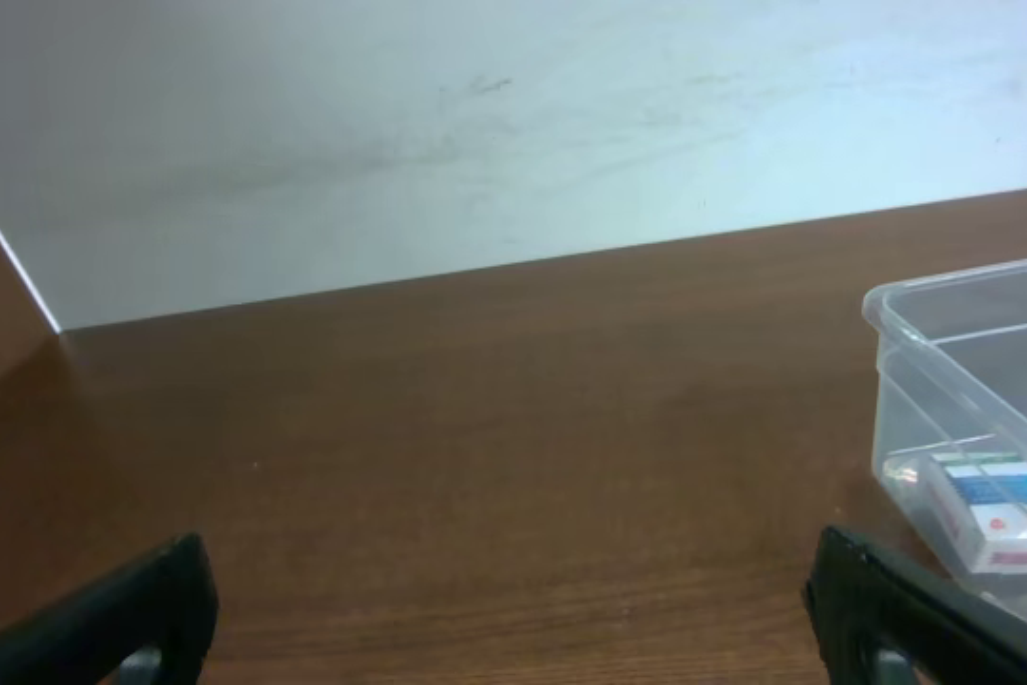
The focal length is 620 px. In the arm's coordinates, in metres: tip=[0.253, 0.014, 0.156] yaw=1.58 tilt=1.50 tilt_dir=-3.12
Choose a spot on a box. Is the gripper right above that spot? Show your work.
Box: at (1012, 507)
Where the gripper would land: below the picture
Offset right in the picture ≈ 0.174 m
Offset up in the picture ≈ 0.108 m
Picture right, in the arm's axes = (cos(yaw), sin(yaw)) = (cos(1.58), sin(1.58)) = (-0.009, 1.000)
Picture up, in the arm's axes = (-sin(yaw), cos(yaw)) = (-1.000, -0.009)
Move = offset right · picture right + offset up · picture up = 0.174 · (-0.009, 1.000) + 0.108 · (-1.000, -0.009) = (-0.110, 0.173) m
Goal = tip + move = (0.253, 0.014) + (-0.110, 0.173) = (0.143, 0.187) m
Distance to move = √((-0.110)² + 0.173²) = 0.205 m
Lined up (within 0.02 m)? 0.205 ≥ 0.02, so no
